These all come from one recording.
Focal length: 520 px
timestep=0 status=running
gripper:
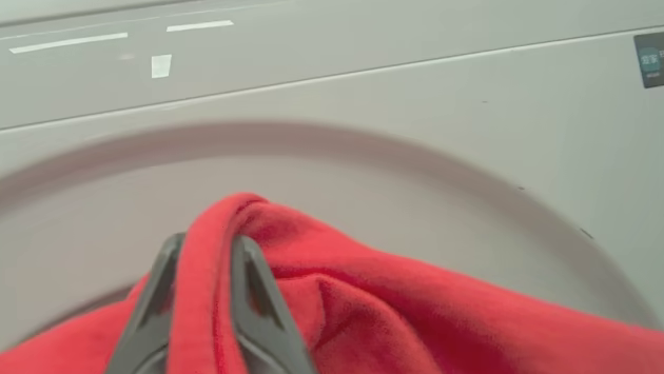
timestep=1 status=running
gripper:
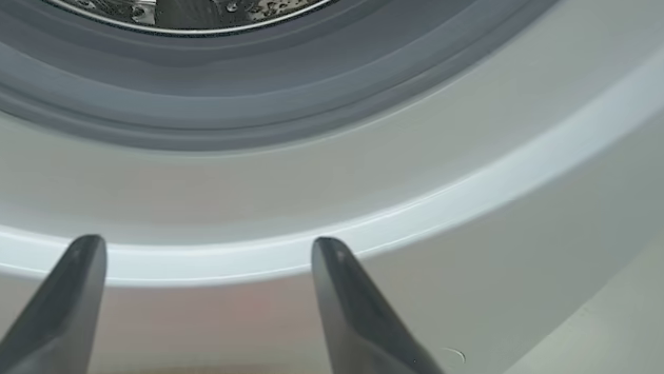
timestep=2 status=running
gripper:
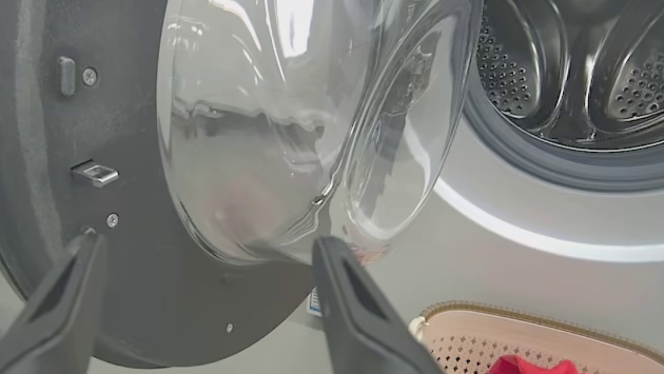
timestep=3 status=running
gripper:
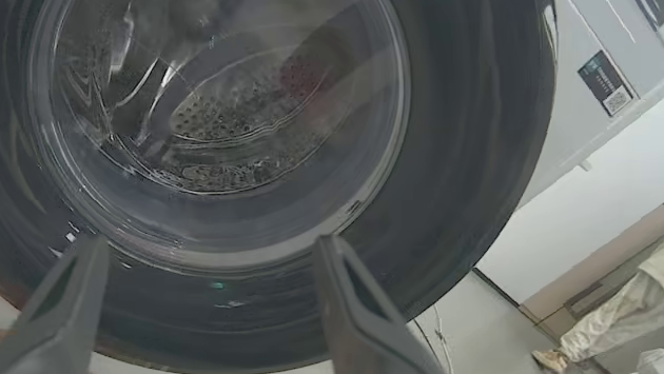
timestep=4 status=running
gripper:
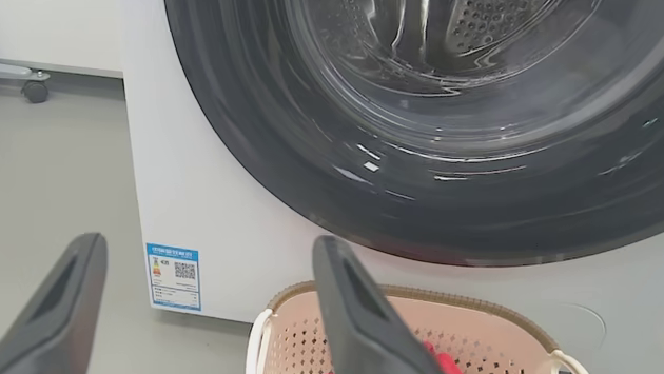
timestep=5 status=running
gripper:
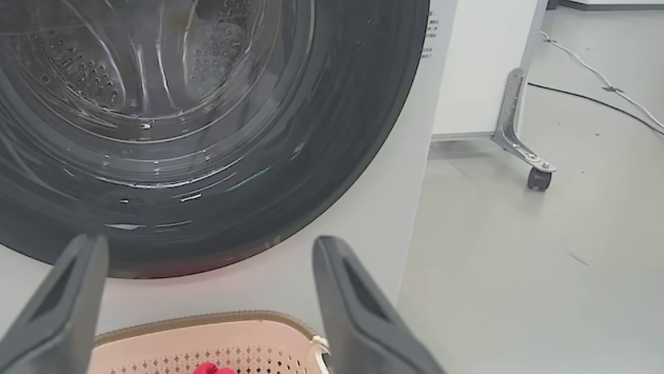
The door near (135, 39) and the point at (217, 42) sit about 7.5cm from each other.
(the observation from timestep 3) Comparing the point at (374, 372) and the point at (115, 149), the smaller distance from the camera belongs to the point at (374, 372).
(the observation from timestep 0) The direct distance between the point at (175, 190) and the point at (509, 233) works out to 12.8cm.
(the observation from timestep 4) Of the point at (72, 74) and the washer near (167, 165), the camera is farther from the point at (72, 74).
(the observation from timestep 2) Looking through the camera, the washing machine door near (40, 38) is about 17.6cm away.
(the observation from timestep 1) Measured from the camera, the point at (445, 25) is 20.1cm away.
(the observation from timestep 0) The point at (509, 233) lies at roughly 21.8cm from the camera.
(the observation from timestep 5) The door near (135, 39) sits 44.0cm from the camera.
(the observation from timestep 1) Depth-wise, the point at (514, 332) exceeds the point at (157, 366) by 9.5cm.
